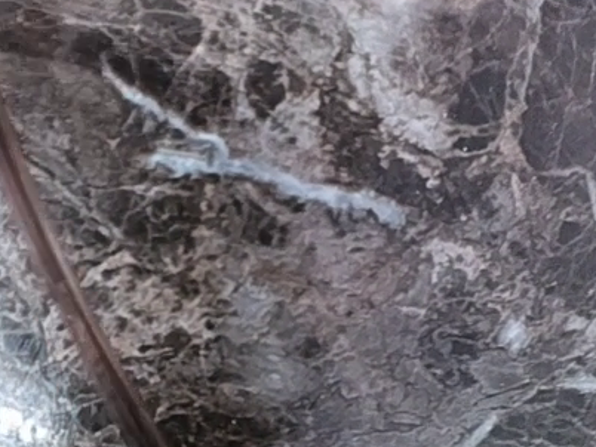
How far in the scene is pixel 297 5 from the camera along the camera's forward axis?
84mm

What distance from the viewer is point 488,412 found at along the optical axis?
0.350ft

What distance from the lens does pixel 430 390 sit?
10.2cm

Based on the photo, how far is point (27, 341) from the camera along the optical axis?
0.081 metres

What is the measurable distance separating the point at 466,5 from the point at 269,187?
0.054 m

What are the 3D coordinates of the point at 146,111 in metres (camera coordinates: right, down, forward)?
(-0.025, -0.019, 0.081)

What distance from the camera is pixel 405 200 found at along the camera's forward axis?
94 millimetres

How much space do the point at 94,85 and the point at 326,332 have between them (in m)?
0.061

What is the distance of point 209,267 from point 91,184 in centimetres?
2.5

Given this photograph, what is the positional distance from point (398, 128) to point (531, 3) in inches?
1.73

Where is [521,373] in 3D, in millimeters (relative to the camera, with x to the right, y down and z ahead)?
(53, 34, 107)

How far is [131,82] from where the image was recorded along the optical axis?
8.0 centimetres

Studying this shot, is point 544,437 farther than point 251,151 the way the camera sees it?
Yes

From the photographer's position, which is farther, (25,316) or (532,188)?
(532,188)

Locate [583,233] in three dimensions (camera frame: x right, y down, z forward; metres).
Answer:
(0.066, 0.001, 0.106)

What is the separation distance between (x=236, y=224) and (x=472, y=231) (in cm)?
4.7

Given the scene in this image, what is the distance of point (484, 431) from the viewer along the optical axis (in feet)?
0.352

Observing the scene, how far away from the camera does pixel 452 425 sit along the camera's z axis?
105 mm

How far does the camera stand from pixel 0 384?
0.080m

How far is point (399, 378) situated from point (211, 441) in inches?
1.58
